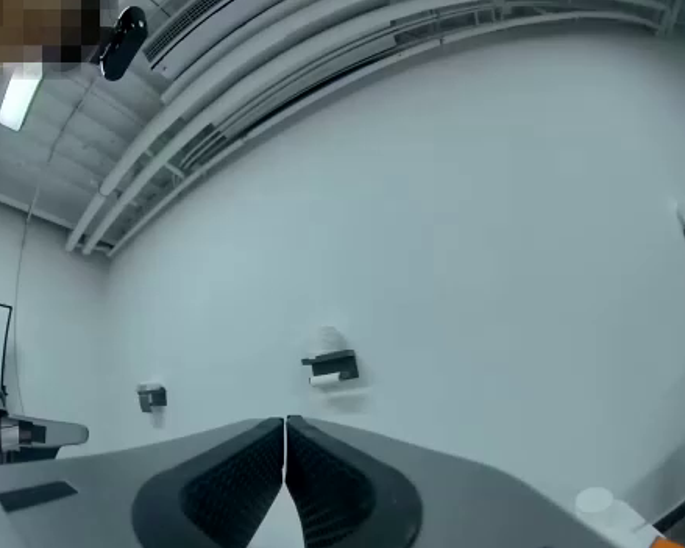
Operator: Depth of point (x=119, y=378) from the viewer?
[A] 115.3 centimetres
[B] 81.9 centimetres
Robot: [A]
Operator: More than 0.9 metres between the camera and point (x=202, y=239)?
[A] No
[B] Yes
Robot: [B]
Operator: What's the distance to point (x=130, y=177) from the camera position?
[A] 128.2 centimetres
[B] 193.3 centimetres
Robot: [A]
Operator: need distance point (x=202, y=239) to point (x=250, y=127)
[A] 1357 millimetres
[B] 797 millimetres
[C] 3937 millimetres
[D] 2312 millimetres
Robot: [B]
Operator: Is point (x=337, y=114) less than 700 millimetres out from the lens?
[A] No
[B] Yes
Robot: [A]
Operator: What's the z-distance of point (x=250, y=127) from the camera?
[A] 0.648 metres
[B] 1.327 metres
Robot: [B]
